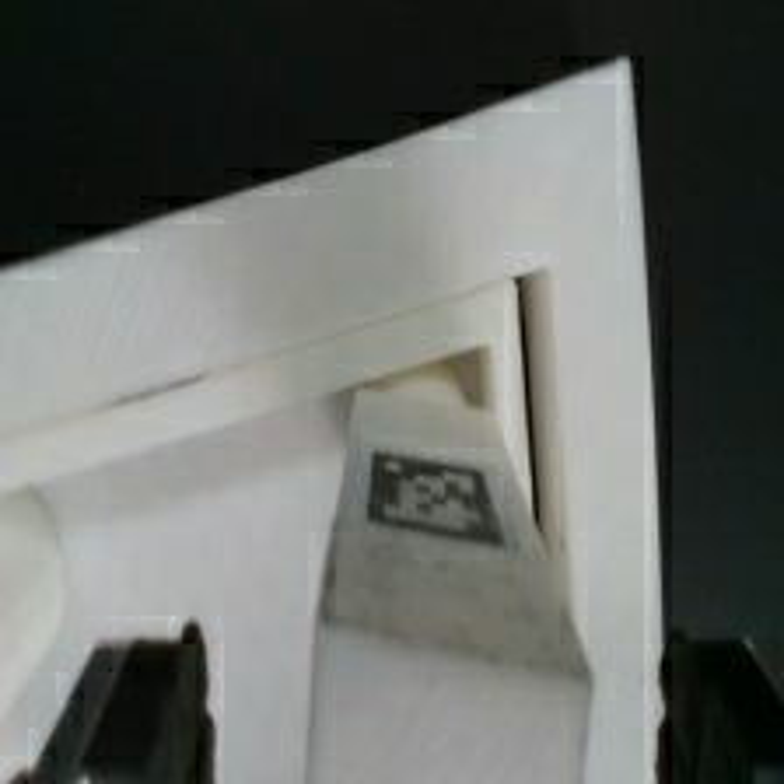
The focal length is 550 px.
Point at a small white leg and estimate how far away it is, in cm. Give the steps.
Position in the image: (439, 526)
Endpoints: (327, 579), (554, 579)
Size in the image = 554 - 327 = 227 px
True size ≈ 3.2 cm
Depth = focal length · true size / size in the image = 550 · 3.2 / 227 = 7.8 cm
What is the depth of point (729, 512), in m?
0.153
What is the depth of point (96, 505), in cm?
15.4
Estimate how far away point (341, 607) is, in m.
0.066
